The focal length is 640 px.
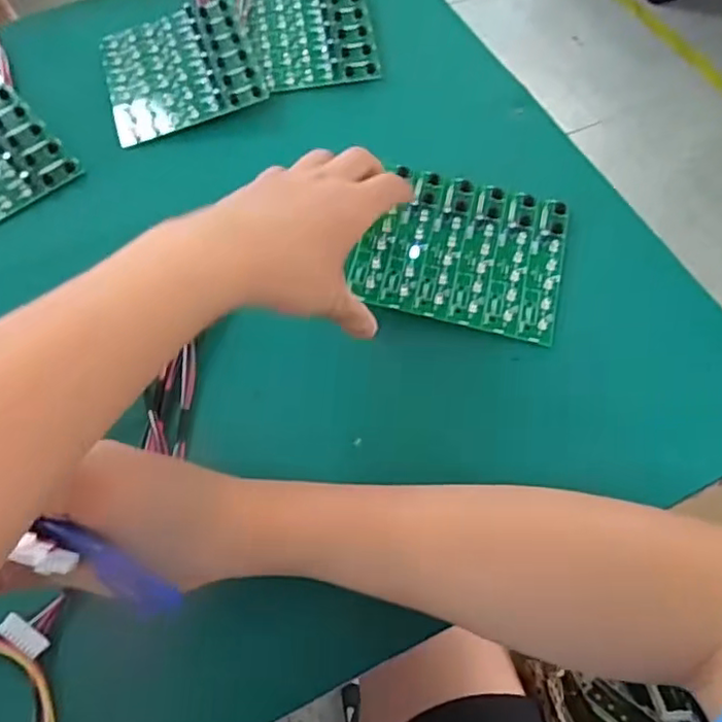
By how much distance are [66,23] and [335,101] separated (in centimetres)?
24.6

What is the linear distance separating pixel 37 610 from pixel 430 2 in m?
0.56

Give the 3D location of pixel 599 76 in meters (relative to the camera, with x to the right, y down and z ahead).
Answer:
(0.569, -0.677, 1.507)

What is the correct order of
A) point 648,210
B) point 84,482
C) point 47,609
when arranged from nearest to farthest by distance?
1. point 84,482
2. point 47,609
3. point 648,210

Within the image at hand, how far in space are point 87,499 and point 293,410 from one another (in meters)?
0.14

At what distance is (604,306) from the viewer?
417 mm

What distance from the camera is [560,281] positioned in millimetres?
425

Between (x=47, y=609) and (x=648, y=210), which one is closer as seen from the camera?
(x=47, y=609)

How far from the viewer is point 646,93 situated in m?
1.44

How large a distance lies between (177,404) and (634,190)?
130.8 cm

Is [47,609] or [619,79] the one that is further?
[619,79]

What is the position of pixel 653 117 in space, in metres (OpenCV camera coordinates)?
(0.655, -0.544, 1.416)

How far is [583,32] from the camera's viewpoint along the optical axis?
1.61 metres

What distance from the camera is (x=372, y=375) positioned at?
1.363ft

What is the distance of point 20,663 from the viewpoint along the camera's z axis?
315 mm

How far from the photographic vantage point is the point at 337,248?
1.078ft

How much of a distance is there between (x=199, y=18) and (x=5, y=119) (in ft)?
0.59

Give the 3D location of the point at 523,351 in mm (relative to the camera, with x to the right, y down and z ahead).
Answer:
(104, -6, 407)

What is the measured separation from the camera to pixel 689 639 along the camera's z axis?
0.28 meters

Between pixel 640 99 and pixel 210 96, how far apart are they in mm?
1268

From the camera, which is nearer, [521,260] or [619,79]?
[521,260]

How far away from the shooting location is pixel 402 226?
17.39 inches

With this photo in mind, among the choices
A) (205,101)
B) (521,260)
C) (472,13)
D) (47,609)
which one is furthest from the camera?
(472,13)
